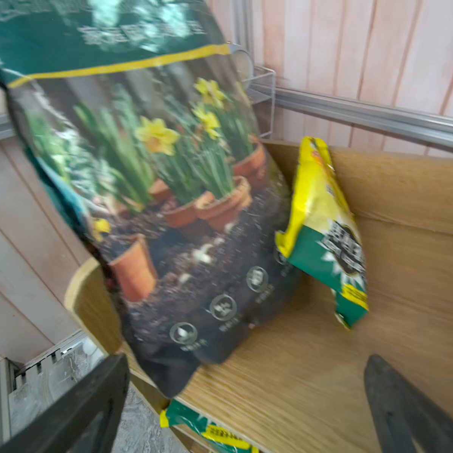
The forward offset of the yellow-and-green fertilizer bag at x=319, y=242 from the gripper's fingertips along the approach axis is 96 mm.
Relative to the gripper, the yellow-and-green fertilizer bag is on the right.
